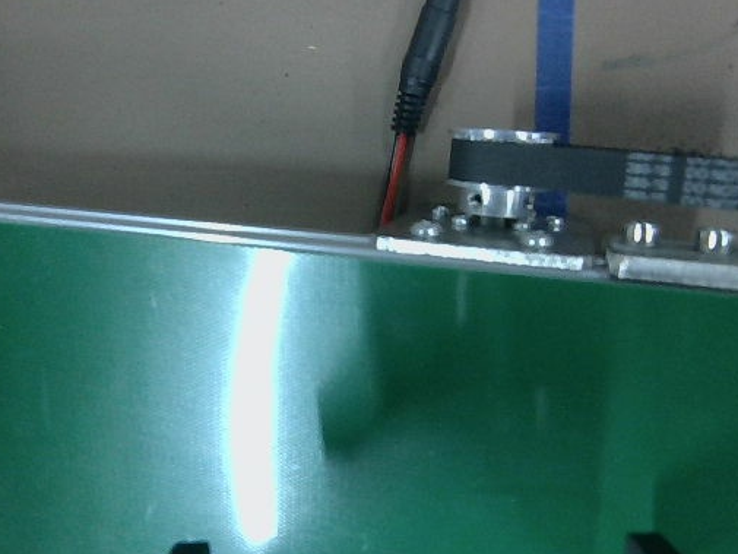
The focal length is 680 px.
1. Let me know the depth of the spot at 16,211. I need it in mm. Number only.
183
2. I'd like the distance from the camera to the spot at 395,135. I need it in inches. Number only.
8.4
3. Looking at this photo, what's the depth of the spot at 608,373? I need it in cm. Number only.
14.6
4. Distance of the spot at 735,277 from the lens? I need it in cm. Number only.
13.5
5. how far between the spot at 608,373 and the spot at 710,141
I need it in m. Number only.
0.091
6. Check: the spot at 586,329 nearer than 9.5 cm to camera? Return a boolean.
False
